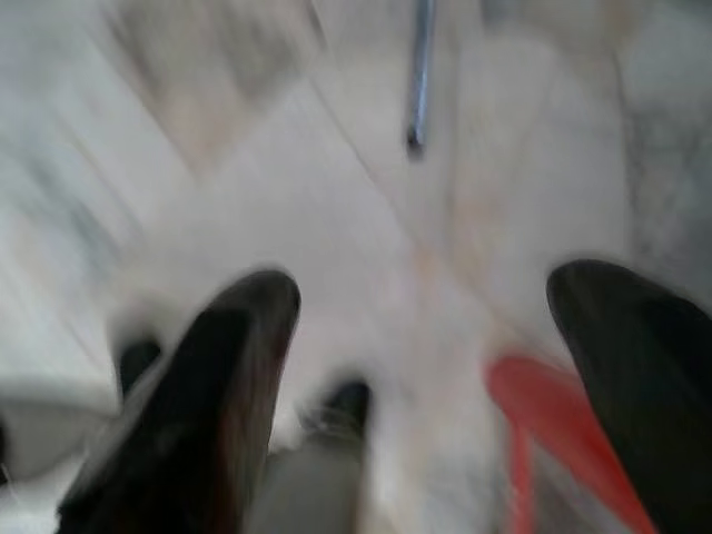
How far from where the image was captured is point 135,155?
68.8 cm

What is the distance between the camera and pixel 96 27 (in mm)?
714

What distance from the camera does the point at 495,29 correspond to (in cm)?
67.6

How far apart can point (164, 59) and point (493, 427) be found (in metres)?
0.741

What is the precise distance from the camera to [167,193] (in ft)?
2.226

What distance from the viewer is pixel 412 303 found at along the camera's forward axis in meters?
0.647

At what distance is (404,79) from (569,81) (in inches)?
9.66

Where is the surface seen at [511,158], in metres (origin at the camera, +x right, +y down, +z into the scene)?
(0.227, -0.156, 0.658)

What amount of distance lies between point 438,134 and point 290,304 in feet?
2.032

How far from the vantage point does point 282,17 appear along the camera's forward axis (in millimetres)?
696

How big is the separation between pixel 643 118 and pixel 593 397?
0.738 m

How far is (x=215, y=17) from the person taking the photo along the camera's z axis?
0.703 metres

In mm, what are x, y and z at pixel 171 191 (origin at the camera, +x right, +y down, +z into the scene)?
(-278, -110, 678)

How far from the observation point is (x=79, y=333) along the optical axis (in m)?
0.666

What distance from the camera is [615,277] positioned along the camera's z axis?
0.288ft

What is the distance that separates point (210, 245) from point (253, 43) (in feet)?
1.049

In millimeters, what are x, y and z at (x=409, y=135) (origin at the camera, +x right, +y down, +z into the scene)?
(78, -188, 652)

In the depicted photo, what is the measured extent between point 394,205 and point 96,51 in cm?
53.4
